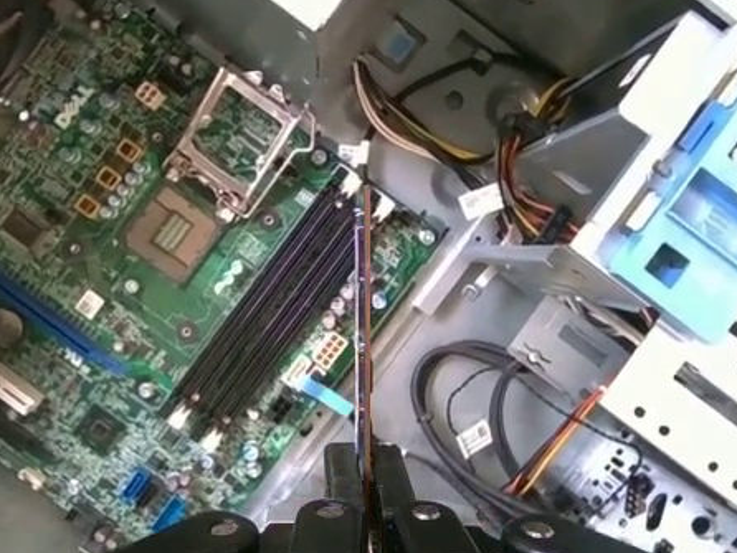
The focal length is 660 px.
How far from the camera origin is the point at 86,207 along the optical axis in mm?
336

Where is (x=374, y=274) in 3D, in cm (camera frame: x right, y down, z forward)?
(0.3, -0.1, 35.3)

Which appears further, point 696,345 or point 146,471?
point 146,471

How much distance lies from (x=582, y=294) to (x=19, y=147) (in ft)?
0.958

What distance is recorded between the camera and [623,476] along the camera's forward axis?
0.359 m

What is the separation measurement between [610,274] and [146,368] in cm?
24.4

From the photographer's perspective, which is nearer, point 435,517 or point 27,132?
point 435,517

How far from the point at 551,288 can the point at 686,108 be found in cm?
10.8

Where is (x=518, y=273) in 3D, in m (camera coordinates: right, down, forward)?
(0.073, -0.002, 0.326)

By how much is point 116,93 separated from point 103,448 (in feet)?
0.630

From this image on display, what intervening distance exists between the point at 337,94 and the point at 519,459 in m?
0.227

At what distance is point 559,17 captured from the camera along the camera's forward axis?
0.299m

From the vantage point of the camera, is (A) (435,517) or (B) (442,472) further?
(B) (442,472)

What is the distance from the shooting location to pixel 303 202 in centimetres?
35.0

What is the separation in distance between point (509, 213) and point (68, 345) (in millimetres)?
239

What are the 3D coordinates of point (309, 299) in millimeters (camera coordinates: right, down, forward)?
(-31, 12, 346)

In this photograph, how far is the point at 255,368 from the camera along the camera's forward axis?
1.134 feet

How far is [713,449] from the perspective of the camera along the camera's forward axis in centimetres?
22.0

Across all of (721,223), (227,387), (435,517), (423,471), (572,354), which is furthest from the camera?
(423,471)

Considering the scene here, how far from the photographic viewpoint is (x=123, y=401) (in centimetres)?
34.7

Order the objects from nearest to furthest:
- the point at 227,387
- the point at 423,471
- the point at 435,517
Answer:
1. the point at 435,517
2. the point at 227,387
3. the point at 423,471

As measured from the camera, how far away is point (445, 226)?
36.6 cm

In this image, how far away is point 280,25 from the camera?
225 mm
